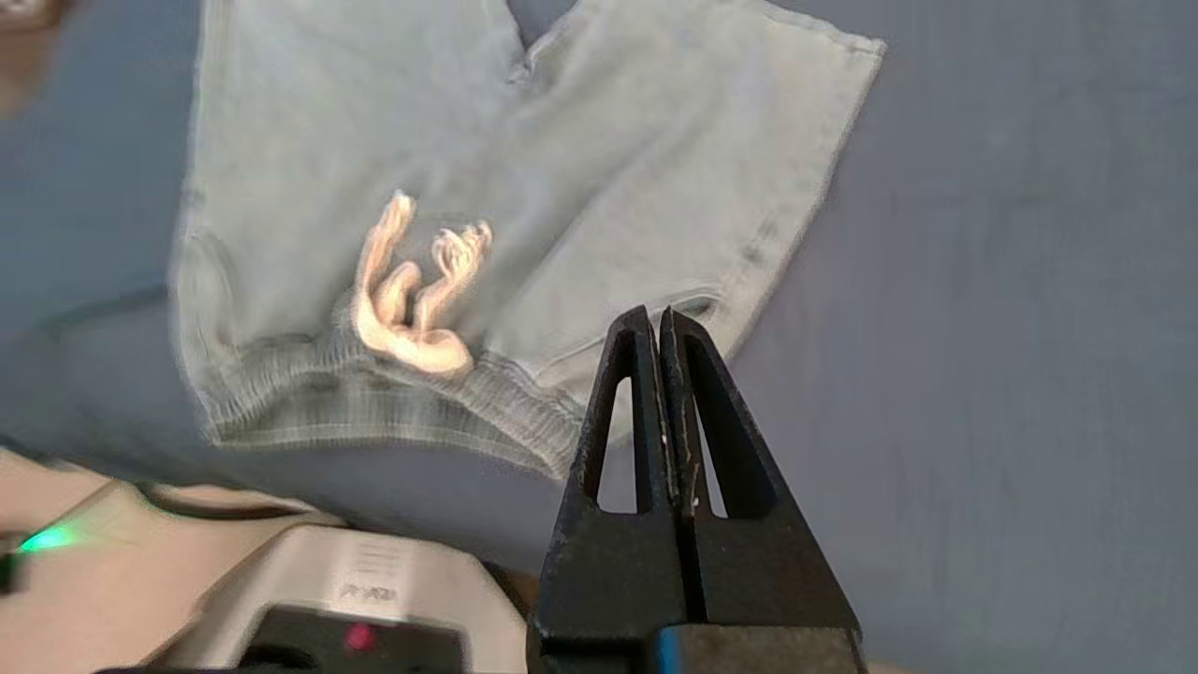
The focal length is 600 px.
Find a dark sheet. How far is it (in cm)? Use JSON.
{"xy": [967, 363], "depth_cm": 40.0}
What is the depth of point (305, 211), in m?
0.506
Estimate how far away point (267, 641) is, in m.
0.706
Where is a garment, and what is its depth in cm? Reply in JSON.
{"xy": [634, 143], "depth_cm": 48.3}
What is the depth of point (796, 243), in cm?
44.1
